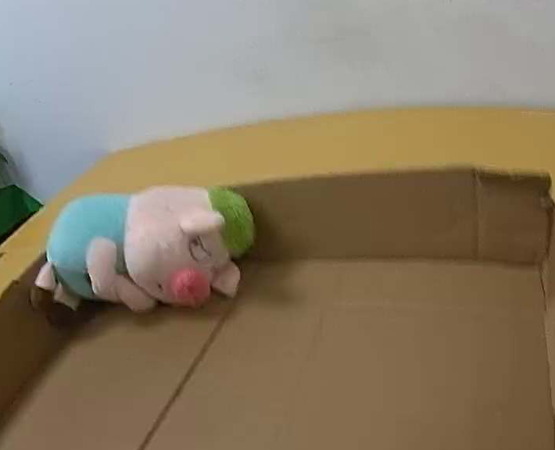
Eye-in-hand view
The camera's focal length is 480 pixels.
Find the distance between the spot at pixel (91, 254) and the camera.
approximately 0.370 meters

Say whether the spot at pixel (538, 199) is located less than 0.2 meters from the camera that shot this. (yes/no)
no

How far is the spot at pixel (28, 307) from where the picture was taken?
approximately 0.389 meters

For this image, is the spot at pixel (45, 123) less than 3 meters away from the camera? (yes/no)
yes

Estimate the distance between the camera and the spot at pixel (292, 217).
approximately 0.420 meters

